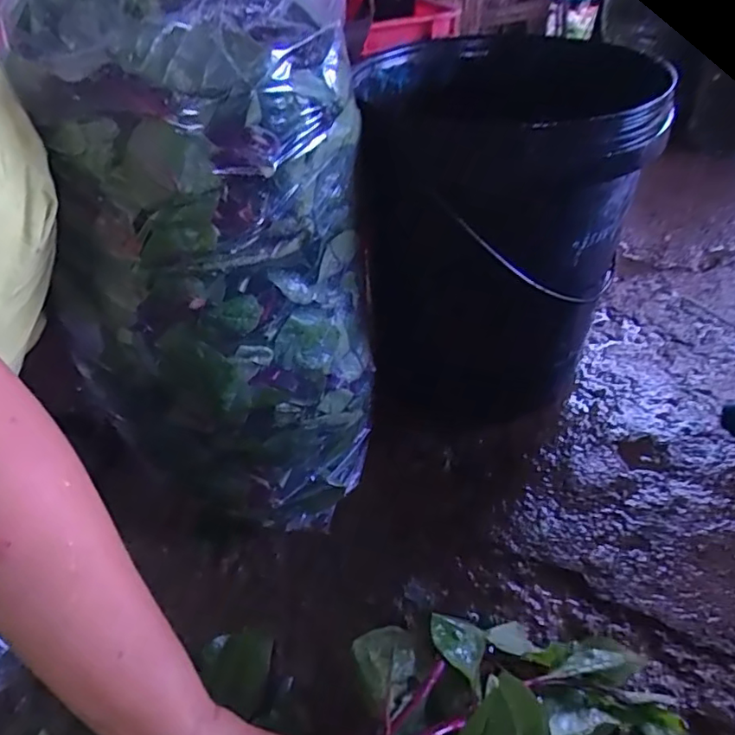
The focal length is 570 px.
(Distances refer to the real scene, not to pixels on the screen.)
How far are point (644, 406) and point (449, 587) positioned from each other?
0.34 metres

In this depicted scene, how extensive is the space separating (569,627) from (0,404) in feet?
1.55

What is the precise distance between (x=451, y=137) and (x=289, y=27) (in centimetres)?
15.1

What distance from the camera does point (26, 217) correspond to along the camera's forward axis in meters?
0.38

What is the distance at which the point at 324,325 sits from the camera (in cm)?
50.4

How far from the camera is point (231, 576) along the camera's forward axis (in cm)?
55.9

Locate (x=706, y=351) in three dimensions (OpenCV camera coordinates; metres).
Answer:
(0.445, -0.021, 0.751)

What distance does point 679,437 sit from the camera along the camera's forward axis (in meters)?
0.65

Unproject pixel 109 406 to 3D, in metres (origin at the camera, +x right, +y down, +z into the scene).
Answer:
(-0.256, 0.039, 0.566)

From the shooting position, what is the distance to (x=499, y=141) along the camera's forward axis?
17.46 inches

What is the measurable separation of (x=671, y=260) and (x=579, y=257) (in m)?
0.50

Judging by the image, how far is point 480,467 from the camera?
64.3 cm

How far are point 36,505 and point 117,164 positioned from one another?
0.23m

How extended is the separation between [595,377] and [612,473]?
6.03 inches

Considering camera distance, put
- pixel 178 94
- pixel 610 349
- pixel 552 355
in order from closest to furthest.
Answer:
1. pixel 178 94
2. pixel 552 355
3. pixel 610 349

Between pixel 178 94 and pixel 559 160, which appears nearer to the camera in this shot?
pixel 178 94

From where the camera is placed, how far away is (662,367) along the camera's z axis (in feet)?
2.39

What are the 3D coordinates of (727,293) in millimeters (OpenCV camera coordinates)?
(530, -109, 840)

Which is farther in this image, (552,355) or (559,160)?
(552,355)

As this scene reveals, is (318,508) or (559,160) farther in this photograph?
(318,508)

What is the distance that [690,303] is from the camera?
82.6 cm

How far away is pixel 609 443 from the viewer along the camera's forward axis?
0.65 m

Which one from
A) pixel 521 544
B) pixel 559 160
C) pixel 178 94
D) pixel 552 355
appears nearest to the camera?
pixel 178 94
